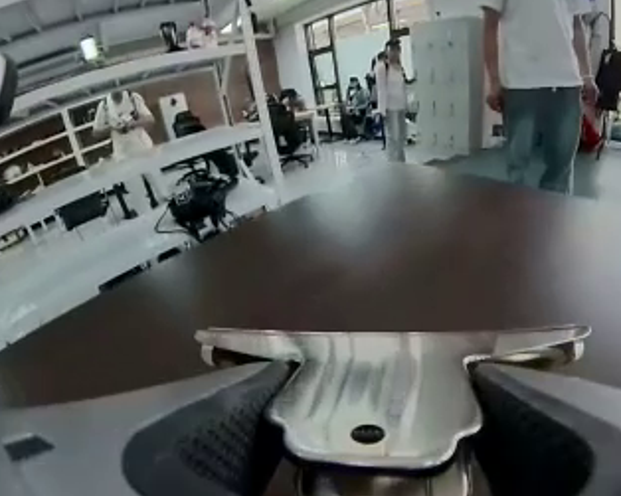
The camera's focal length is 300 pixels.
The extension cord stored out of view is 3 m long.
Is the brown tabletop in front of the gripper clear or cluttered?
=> Clear
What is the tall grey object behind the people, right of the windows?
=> A set of lockers
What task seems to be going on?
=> The gripper is held over a bare brown table, with no clear task under way yet.
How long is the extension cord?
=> The extension cord is 3 m long.
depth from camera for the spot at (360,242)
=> Around 12.5 inches
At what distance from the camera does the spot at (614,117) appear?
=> Around 80.0 inches
